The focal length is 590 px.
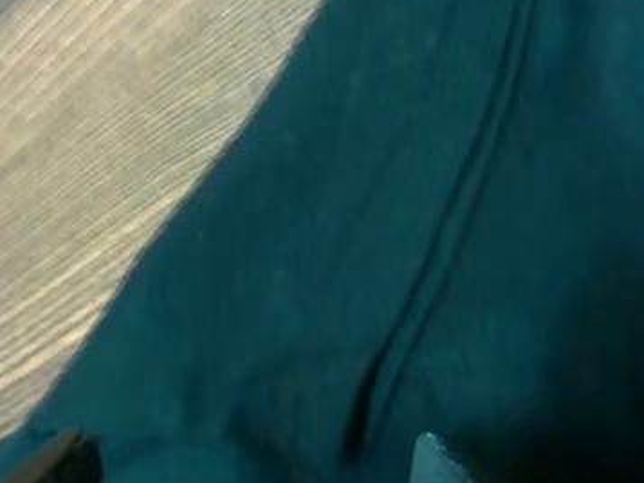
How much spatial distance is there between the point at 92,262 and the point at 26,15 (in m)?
0.127

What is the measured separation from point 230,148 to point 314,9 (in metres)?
0.048

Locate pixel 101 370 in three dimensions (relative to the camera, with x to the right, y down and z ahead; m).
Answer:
(-0.067, 0.039, 0.171)

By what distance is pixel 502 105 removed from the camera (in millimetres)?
142

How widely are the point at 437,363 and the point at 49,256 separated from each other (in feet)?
0.454

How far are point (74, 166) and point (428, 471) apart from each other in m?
0.166

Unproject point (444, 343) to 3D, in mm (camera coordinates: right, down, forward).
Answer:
(27, 23, 135)

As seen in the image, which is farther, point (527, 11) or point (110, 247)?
point (110, 247)

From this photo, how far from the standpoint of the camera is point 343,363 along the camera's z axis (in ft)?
0.464

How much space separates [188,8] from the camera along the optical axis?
0.198 m

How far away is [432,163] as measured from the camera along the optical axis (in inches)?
5.69

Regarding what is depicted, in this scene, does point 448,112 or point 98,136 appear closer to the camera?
point 448,112

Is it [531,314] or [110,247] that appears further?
[110,247]

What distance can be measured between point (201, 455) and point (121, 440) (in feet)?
0.091

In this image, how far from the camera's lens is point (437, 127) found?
0.480ft

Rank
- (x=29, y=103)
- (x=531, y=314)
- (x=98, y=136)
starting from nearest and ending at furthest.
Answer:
(x=531, y=314)
(x=98, y=136)
(x=29, y=103)

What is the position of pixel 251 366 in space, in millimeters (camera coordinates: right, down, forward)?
(-18, 32, 150)

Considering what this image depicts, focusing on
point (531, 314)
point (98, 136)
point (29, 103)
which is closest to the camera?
point (531, 314)

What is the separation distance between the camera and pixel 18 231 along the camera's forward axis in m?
0.207

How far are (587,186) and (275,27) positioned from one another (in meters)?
0.101

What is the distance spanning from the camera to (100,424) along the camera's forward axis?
0.167 metres

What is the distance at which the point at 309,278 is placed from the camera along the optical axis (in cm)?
14.9

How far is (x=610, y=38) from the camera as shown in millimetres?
136
